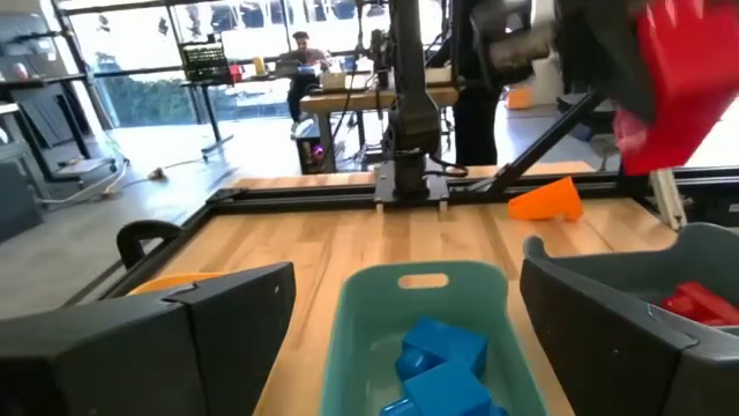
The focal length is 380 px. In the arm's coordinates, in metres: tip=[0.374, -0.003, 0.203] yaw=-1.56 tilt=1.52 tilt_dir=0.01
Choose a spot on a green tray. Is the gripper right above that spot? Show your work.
Green tray: at (422, 288)
Where the gripper would land: below the picture
Error right in the picture ≈ 0.026 m
Error up in the picture ≈ 0.213 m
Picture right, in the arm's axes = (cos(yaw), sin(yaw)) = (cos(-1.56), sin(-1.56)) = (0.011, -1.000)
Picture up, in the arm's axes = (-sin(yaw), cos(yaw)) = (1.000, 0.011)
Move = error right · picture right + error up · picture up = 0.026 · (0.011, -1.000) + 0.213 · (1.000, 0.011) = (0.213, -0.024) m
New position = tip + move = (0.374, -0.003) + (0.213, -0.024) = (0.587, -0.027) m
Distance to move = √(0.213² + (-0.024)²) = 0.214 m
Lined up (within 0.02 m)? 0.214 ≥ 0.02, so no
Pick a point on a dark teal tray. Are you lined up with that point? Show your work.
Dark teal tray: at (624, 273)
Where the gripper would land: below the picture
Error right in the picture ≈ 0.248 m
Error up in the picture ≈ 0.248 m
Picture right, in the arm's axes = (cos(yaw), sin(yaw)) = (cos(-1.56), sin(-1.56)) = (0.011, -1.000)
Picture up, in the arm's axes = (-sin(yaw), cos(yaw)) = (1.000, 0.011)
Move = error right · picture right + error up · picture up = 0.248 · (0.011, -1.000) + 0.248 · (1.000, 0.011) = (0.251, -0.245) m
New position = tip + move = (0.374, -0.003) + (0.251, -0.245) = (0.625, -0.248) m
Distance to move = √(0.251² + (-0.245)²) = 0.351 m
Lined up (within 0.02 m)? 0.351 ≥ 0.02, so no
